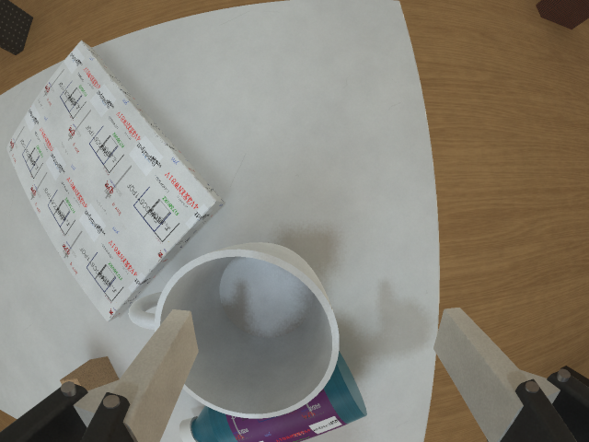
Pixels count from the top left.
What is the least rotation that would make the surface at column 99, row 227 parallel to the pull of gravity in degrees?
90
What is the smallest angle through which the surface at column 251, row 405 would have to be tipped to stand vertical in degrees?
1
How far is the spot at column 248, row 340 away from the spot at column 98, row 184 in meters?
0.184
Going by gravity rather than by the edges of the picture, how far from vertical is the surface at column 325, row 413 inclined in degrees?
87
